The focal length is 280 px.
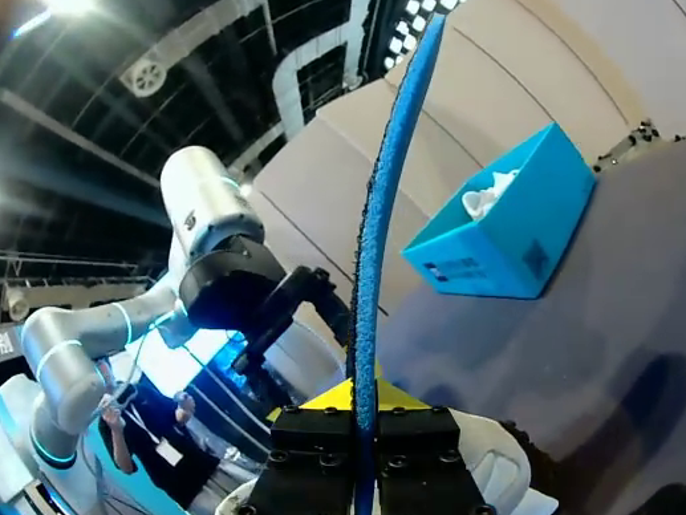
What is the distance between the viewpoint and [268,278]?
0.231 metres

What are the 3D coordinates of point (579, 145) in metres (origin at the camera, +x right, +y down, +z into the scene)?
(1.940, -1.005, 1.578)

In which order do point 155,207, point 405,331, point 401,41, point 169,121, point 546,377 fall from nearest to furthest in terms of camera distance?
point 546,377, point 405,331, point 169,121, point 401,41, point 155,207

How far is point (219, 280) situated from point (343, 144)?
71.51 inches

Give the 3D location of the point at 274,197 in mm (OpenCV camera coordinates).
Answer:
(-496, -434, 1931)

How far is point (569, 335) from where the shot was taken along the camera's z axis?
21.7 centimetres

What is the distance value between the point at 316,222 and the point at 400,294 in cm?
75.7

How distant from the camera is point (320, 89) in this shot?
5.133 meters

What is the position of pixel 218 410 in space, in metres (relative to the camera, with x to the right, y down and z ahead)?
(-0.878, 1.018, 1.563)

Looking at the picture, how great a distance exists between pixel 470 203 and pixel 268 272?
53.7cm

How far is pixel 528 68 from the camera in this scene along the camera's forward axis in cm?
149.7

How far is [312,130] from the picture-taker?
183.8 cm

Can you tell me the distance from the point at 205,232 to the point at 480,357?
0.372 meters

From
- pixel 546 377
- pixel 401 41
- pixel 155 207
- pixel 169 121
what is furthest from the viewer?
pixel 155 207

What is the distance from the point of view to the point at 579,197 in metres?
0.339

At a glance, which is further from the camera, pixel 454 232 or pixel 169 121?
pixel 169 121

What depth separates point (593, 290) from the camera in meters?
0.224

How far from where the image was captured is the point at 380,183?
8.1cm

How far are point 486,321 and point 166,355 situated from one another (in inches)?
73.24

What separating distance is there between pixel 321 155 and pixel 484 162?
1.306m

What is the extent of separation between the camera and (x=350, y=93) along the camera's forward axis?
1895 millimetres

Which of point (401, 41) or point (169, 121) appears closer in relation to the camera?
point (169, 121)

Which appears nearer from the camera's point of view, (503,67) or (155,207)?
(503,67)
